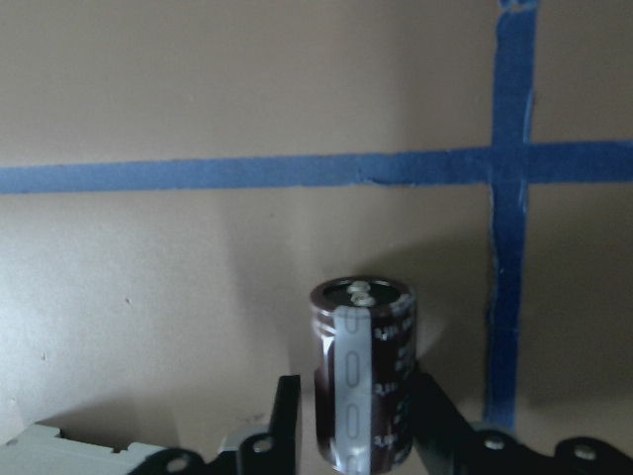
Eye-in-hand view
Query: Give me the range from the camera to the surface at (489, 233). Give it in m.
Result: About 0.132 m.
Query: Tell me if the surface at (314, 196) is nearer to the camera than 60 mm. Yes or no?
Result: No.
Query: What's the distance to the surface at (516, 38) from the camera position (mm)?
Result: About 118 mm.
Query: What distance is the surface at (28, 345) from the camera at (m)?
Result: About 0.190 m.
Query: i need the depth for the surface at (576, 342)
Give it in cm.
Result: About 13.4 cm.
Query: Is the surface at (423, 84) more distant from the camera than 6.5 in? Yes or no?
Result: No.
